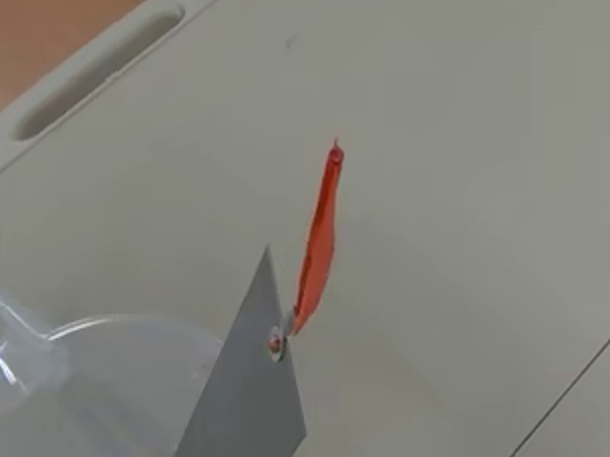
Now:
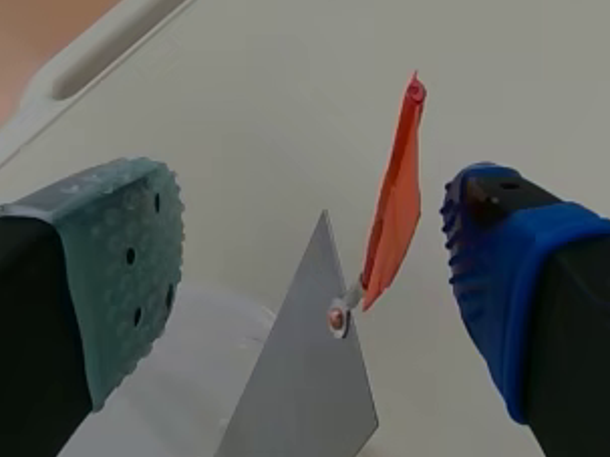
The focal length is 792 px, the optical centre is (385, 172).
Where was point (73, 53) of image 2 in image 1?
[38, 93]
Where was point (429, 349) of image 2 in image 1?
[366, 379]
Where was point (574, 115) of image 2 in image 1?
[506, 165]
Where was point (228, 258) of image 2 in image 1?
[180, 292]
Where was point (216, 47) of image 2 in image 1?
[175, 92]
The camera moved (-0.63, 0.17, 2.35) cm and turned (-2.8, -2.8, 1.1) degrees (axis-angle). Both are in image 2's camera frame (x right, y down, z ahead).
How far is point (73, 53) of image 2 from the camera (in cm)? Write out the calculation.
Match in image 1: (38, 93)
Lens distortion: small
Without the rotation = (38, 93) rotated by (2.8, 2.8, -1.1) degrees = (80, 62)
Parallax in y = 62 - 53 = 9 px, too small to triangulate
Depth ≈ 38.5 cm
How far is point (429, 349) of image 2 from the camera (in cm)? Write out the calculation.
Match in image 1: (366, 379)
Lens distortion: small
Without the rotation = (366, 379) rotated by (2.8, 2.8, -1.1) degrees = (408, 338)
Parallax in x = 408 - 429 = -21 px
Pixels from centre = 408 - 385 = 23 px
Depth = (focal length * move right - pixels from centre * move ahead) / parallax = (792 * (-0.63) - 23 * 2.35) / (-21) = (-498.96 - 54.05) / (-21) = -553.01 / (-21) = 26.3 cm
